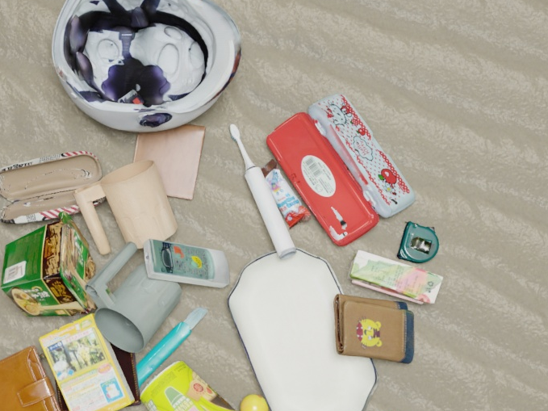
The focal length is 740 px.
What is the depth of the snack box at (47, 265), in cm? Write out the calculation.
Endpoints: (62, 214), (62, 316)
True span ≈ 14.4 cm
Span in pixels = 316 - 214 = 102 px
Distance from the camera = focal length · true span / span in pixels = 740 · 14.4 / 102 = 104.5 cm
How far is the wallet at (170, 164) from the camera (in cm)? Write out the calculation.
Endpoints: (186, 124), (186, 199)
True span ≈ 11.3 cm
Span in pixels = 199 - 124 = 75 px
Distance from the camera = focal length · true span / span in pixels = 740 · 11.3 / 75 = 111.5 cm
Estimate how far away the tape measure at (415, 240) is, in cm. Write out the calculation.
Endpoints: (425, 226), (414, 263)
True span ≈ 5.5 cm
Span in pixels = √((425 - 414)² + (263 - 226)²) = 39 px
Distance from the camera = focal length · true span / span in pixels = 740 · 5.5 / 39 = 104.4 cm
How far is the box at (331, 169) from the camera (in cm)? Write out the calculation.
Endpoints: (297, 113), (374, 226)
True span ≈ 19.8 cm
Span in pixels = √((374 - 297)² + (226 - 113)²) = 137 px
Distance from the camera = focal length · true span / span in pixels = 740 · 19.8 / 137 = 106.9 cm
